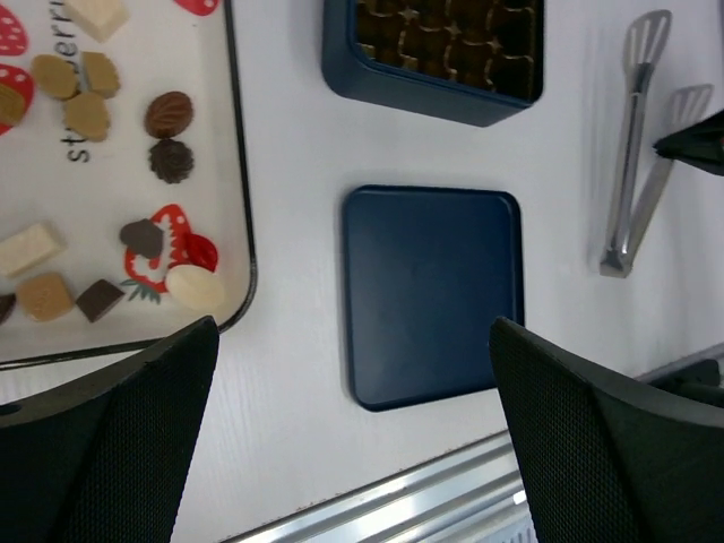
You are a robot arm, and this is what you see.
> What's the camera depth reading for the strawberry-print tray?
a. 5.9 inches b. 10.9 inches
b
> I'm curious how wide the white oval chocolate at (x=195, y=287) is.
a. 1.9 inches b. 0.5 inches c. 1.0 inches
c
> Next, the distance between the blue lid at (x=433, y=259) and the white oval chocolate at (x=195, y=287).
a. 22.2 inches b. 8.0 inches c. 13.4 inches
b
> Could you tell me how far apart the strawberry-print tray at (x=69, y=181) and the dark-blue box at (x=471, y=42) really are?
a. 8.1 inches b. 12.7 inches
b
